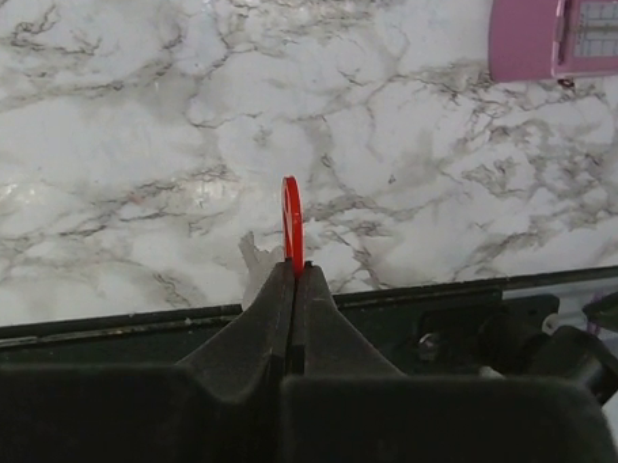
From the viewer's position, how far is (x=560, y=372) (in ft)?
1.53

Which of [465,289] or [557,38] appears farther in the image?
[465,289]

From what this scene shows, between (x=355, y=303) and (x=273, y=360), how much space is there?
427mm

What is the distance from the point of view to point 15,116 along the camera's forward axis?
0.34 m

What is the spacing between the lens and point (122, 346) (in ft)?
1.38

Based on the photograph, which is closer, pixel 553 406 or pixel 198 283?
pixel 553 406

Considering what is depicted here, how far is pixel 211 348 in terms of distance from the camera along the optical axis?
0.09 metres

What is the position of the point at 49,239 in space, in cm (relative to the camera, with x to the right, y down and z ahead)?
(-18.0, 0.5, 37.3)

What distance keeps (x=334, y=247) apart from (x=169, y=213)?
0.15 m

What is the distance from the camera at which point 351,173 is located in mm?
457

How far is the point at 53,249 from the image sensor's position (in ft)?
1.23

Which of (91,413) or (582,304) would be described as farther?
(582,304)

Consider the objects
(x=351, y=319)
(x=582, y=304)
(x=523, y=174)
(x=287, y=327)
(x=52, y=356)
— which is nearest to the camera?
(x=287, y=327)

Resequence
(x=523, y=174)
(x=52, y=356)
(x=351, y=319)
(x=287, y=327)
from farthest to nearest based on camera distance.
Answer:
(x=523, y=174) > (x=351, y=319) > (x=52, y=356) > (x=287, y=327)

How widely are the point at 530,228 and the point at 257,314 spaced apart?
0.53 m

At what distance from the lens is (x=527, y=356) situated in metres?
0.52

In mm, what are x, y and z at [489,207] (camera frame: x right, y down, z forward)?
(185, -25, 539)

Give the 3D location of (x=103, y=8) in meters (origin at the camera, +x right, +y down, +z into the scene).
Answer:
(-0.133, -0.144, 0.340)

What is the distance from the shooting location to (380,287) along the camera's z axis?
0.51 metres

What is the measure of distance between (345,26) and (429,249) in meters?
0.23

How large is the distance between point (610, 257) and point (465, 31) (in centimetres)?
37.3

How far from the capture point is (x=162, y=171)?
0.39 metres

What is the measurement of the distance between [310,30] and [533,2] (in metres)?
0.19
